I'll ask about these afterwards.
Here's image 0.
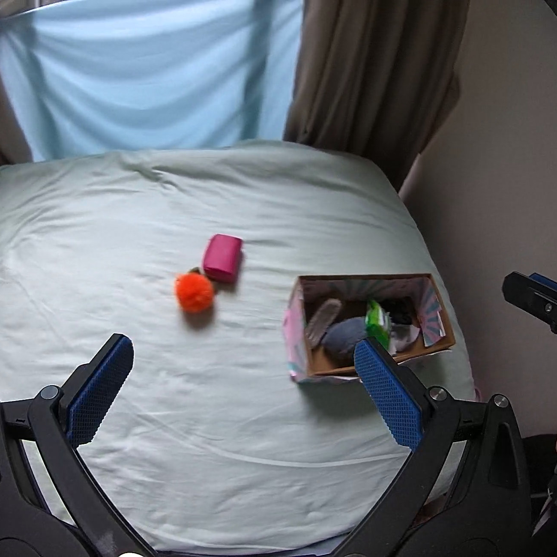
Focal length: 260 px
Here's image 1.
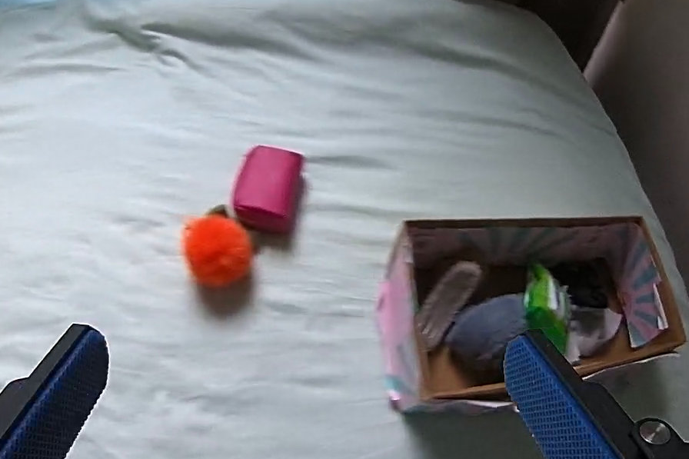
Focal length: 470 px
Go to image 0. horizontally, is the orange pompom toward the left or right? left
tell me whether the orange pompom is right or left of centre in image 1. left
